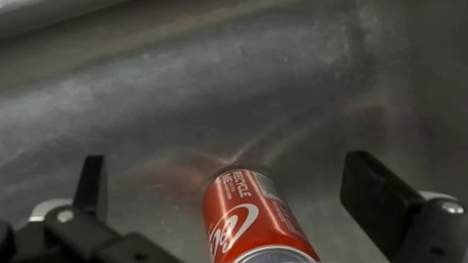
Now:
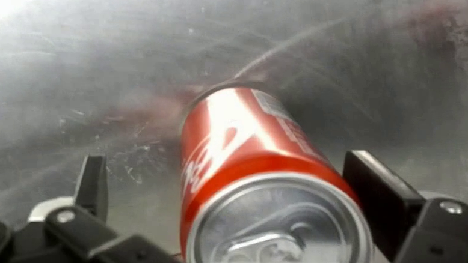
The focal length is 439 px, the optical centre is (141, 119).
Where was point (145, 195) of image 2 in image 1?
[173, 240]
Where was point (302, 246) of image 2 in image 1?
out of view
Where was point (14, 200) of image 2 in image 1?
hidden
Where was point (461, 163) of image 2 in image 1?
hidden
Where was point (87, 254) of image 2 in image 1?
on the gripper
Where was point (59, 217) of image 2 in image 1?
on the gripper
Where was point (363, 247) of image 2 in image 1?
out of view
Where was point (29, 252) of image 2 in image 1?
on the gripper
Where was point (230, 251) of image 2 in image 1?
out of view
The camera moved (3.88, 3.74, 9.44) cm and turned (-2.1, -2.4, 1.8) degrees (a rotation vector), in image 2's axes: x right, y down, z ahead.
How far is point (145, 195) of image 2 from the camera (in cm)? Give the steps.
Match in image 1: (173, 240)
Lens distortion: small
Corrected for the turn = (173, 240) rotated by (2.1, 2.4, -1.8) degrees = (195, 222)
Shift in x = 195 - 145 = 50 px
Pixels from centre = 195 - 141 = 54 px
Depth = (focal length * move right - pixels from centre * move ahead) / shift = (439 * 3.88 - 54 * 9.44) / 50 = (1703.32 - 509.76) / 50 = 1193.56 / 50 = 23.9 cm
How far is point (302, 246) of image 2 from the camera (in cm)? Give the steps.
Match in image 1: out of view, so can't triangulate
Depth by eye: about 13.4 cm
